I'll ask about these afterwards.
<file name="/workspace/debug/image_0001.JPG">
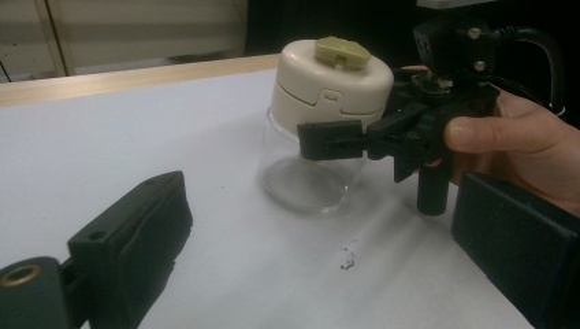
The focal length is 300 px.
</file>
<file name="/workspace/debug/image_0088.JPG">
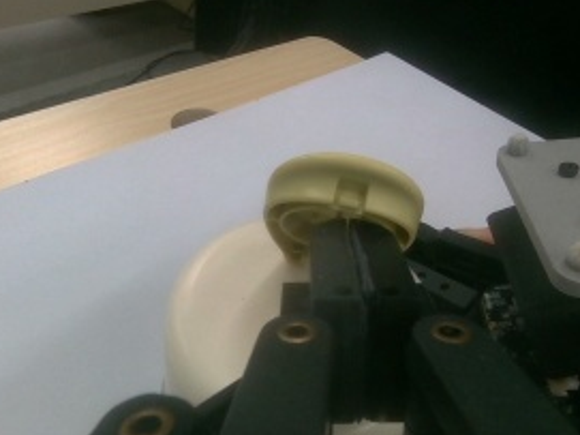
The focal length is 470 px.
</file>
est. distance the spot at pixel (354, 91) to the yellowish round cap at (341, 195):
38.8 cm.
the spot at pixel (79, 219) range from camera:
29.1 cm.
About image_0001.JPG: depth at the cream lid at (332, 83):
17.4 cm.
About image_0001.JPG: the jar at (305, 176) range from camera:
21.7 cm.
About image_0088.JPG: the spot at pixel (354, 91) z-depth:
46.5 cm.
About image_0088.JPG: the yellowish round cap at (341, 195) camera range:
10.1 cm.
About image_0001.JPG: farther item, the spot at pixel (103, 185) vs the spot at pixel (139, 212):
The spot at pixel (103, 185).
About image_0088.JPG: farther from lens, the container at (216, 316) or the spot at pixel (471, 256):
The spot at pixel (471, 256).
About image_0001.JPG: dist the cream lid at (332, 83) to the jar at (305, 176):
7.2 cm.
